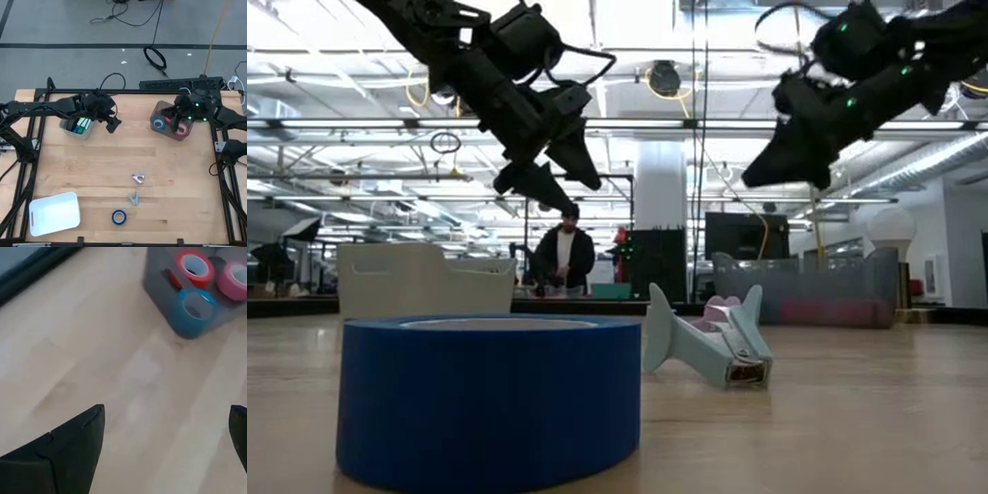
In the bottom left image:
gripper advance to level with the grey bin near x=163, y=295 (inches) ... 8.2
